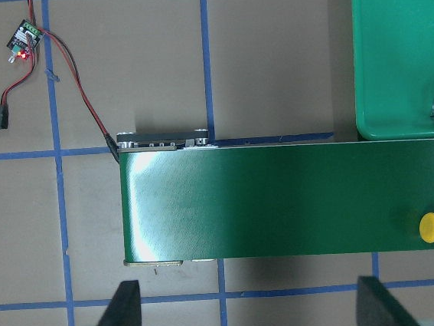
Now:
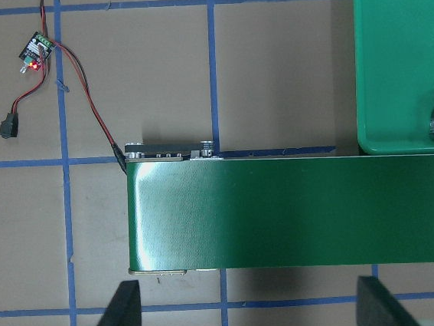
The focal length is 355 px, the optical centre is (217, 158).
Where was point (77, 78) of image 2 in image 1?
[67, 67]
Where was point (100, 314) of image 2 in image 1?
[97, 307]
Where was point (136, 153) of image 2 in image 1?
[129, 143]
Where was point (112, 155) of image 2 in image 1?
[105, 145]
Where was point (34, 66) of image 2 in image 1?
[23, 55]
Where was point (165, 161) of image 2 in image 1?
[159, 150]
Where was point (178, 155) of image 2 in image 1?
[172, 144]
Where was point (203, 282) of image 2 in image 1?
[201, 272]
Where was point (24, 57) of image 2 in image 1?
[12, 47]
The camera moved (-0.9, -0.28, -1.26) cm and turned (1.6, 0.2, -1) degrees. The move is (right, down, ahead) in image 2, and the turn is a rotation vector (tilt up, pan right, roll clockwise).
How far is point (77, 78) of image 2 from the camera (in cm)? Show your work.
Match in image 1: (67, 67)
Lens distortion: small
Corrected for the turn = (67, 67) rotated by (-1.6, -0.2, 1) degrees = (68, 75)
Disparity in x = 68 - 77 = -9 px, too small to triangulate
Estimated depth ≈ 55.8 cm
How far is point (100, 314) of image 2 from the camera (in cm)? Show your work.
Match in image 1: (97, 307)
Lens distortion: small
Corrected for the turn = (97, 307) rotated by (-1.6, -0.2, 1) degrees = (91, 317)
Disparity in x = 91 - 100 = -9 px, too small to triangulate
Estimated depth ≈ 56.5 cm
